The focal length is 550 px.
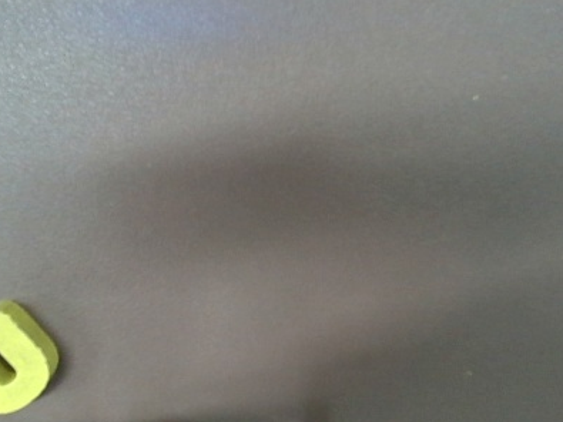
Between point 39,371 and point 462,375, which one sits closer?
point 39,371

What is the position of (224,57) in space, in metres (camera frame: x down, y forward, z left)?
(-0.035, 0.131, 0.013)

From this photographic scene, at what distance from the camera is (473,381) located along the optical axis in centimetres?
14.9

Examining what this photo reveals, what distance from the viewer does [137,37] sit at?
0.420 feet

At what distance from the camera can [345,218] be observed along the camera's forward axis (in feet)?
0.456

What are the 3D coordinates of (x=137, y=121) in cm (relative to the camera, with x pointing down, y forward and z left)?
(-2.1, 13.1, 3.4)

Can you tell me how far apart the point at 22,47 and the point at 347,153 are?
80mm

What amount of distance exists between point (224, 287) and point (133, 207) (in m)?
0.030

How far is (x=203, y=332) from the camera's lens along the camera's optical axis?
139 millimetres

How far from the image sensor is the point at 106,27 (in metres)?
0.127

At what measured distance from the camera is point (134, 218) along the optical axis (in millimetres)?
133

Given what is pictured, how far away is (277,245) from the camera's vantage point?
0.138 metres

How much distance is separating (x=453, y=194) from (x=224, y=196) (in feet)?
0.186

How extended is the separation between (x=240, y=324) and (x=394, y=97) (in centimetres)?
6.7

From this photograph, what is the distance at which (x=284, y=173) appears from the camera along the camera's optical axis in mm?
136

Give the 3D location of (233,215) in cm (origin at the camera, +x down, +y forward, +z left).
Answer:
(0.1, 13.6, 1.2)

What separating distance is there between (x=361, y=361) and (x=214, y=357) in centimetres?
3.9

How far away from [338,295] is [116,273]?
0.186 ft

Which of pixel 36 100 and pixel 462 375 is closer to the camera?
pixel 36 100

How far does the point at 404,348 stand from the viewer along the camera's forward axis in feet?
0.477
